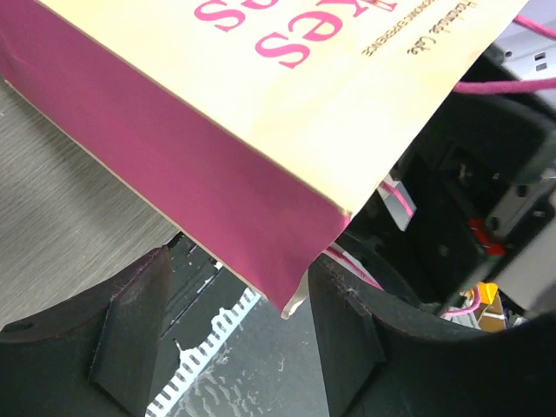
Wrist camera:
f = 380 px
Measured from the camera, pixel (x=87, y=26) is 134 millimetres away.
Seen from the camera, pixel (x=195, y=95) lies at a depth of 119 millimetres.
Subtracting the depth of pixel (x=131, y=95) from that of pixel (x=20, y=195) gives 142 millimetres.
Relative to the camera, pixel (x=432, y=152) sits at a depth of 196 millimetres.
